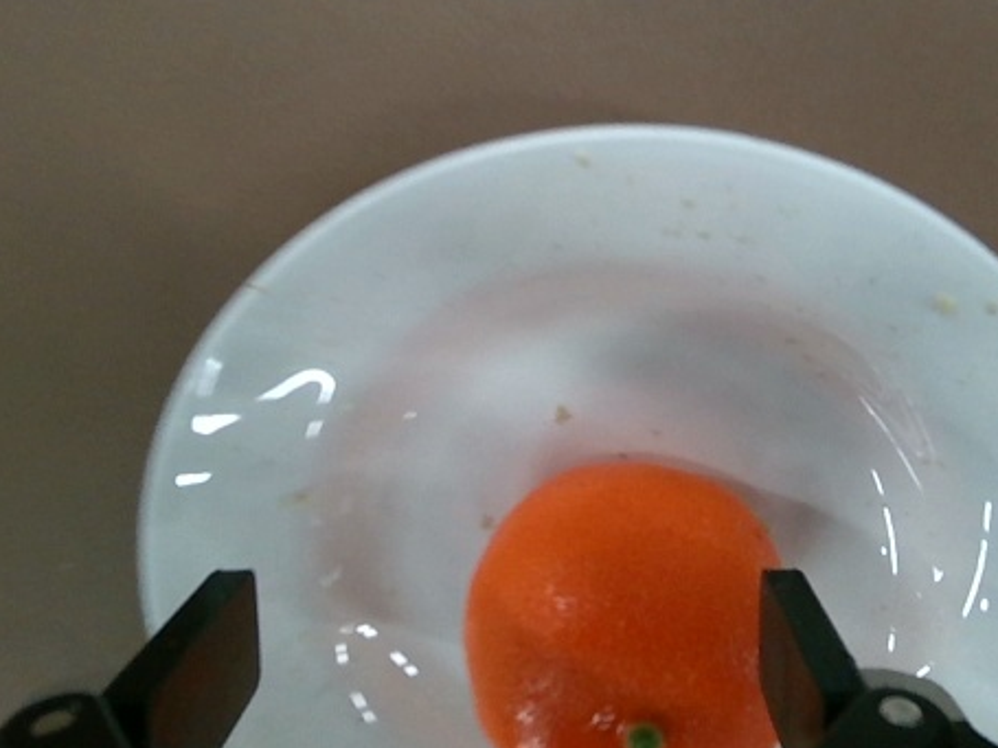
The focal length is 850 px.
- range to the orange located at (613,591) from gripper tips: 0.020 m.
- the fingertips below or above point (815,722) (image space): Above.
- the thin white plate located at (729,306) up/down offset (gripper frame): 0.051 m up.
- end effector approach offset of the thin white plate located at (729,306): 0.032 m.
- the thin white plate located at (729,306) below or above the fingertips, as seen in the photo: Above.
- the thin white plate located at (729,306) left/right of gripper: Right.
